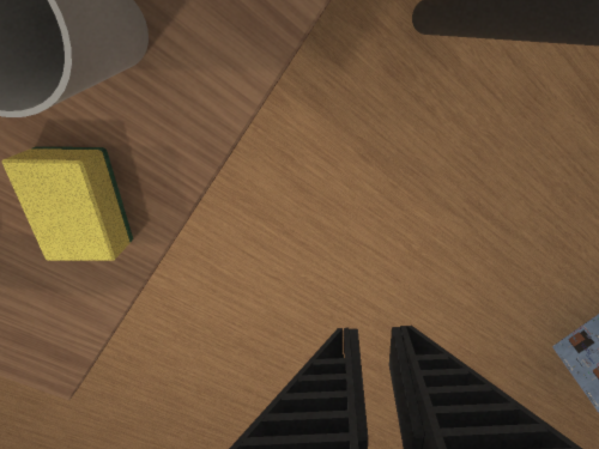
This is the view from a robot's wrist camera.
To face the spot at (180, 25) head-on, the hand should translate 12cm left and 7cm up.
From the fingertips, the nearer of the spot at (96, 297) and the spot at (135, 145) is the spot at (135, 145).
The gripper's remaining advance to be level with the cup is 19cm.
Before approaching the cup, the arm must first move 20cm left and 7cm up.
The sideways correction needed to align the end effector with the sponge is 22cm left.
